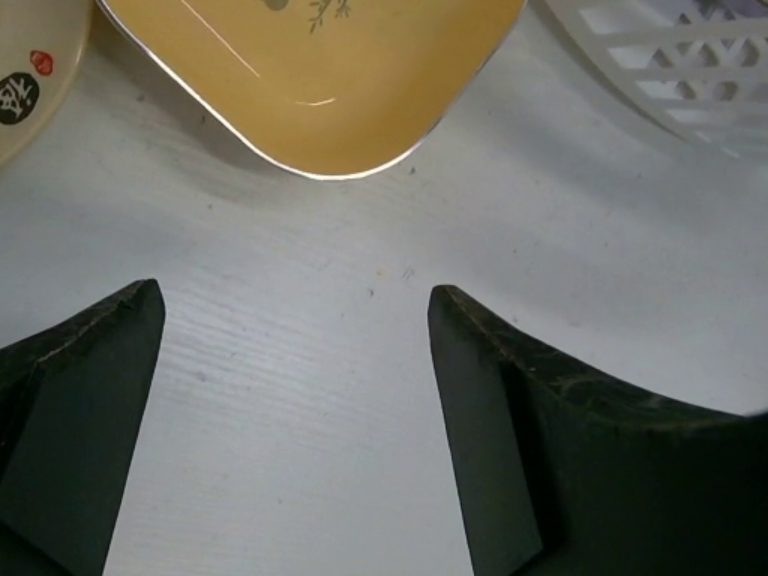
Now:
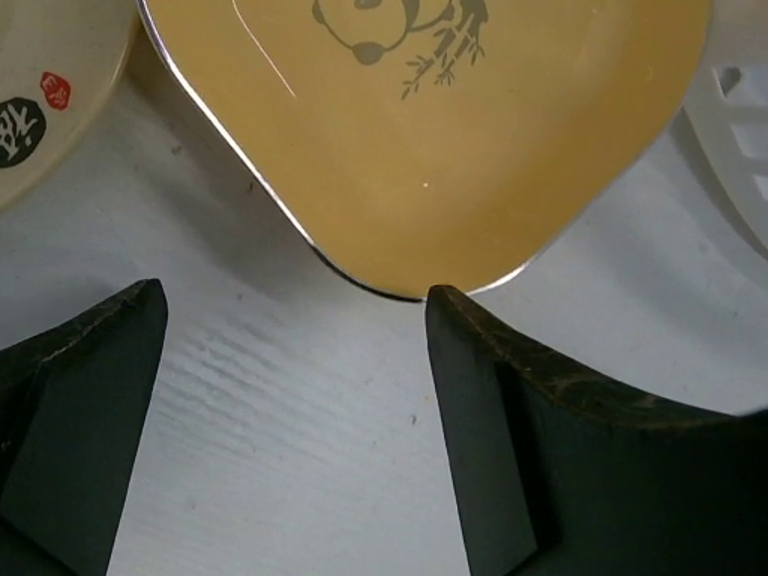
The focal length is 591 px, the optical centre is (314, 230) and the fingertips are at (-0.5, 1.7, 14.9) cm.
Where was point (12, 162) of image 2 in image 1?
[19, 119]
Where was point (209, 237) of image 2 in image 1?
[178, 163]
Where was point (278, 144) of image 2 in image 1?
[215, 79]
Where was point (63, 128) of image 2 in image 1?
[52, 88]
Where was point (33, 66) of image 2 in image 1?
[23, 48]
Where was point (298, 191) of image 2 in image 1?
[242, 116]
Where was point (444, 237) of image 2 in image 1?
[359, 131]
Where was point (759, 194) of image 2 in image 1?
[616, 63]
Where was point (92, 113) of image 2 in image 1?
[71, 74]
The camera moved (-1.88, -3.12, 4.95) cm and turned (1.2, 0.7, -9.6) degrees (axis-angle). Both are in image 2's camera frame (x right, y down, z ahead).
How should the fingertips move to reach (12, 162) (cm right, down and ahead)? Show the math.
Match in image 1: (19, 119)
Lens distortion: small
Corrected for the turn = (19, 119) rotated by (-1.2, -0.7, 9.6) degrees = (33, 83)
Shift in y = 83 - 162 = -79 px
Pixels from centre = 83 - 230 = -147 px
Depth = (focal length × move down - pixels from centre × move ahead) / shift = (591 × (-3.12) - (-147) × 4.95) / (-79) = (-1843.92 - (-727.65)) / (-79) = -1116.27 / (-79) = 14.1 cm
Right of the camera = (x - centre x) × depth / focal length = (12 - 314) × 14.1 / 591 = -7.2 cm
Down from the camera = (y - centre y) × depth / focal length = (162 - 230) × 14.1 / 591 = -1.6 cm
Offset = (right, down, depth) - fingertips = (-7.2, -1.6, 14.1) - (-0.5, 1.7, 14.9) = (-6.7, -3.3, -0.8) cm
Between the fingers? no
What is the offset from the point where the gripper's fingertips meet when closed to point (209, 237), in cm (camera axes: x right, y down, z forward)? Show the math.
Match in image 1: (178, 163)
Lens distortion: small
Corrected for the turn = (178, 163) rotated by (-1.2, -0.7, 9.6) degrees = (183, 153)
Shift in y = 153 - 237 = -84 px
Pixels from centre = 153 - 230 = -77 px
Depth = (focal length × move down - pixels from centre × move ahead) / shift = (591 × (-3.12) - (-77) × 4.95) / (-84) = (-1843.92 - (-381.15)) / (-84) = -1462.77 / (-84) = 17.4 cm
Right of the camera = (x - centre x) × depth / focal length = (209 - 314) × 17.4 / 591 = -3.1 cm
Down from the camera = (y - centre y) × depth / focal length = (237 - 230) × 17.4 / 591 = 0.2 cm
Offset = (right, down, depth) - fingertips = (-3.1, 0.2, 17.4) - (-0.5, 1.7, 14.9) = (-2.6, -1.5, 2.5) cm
Between the fingers? no
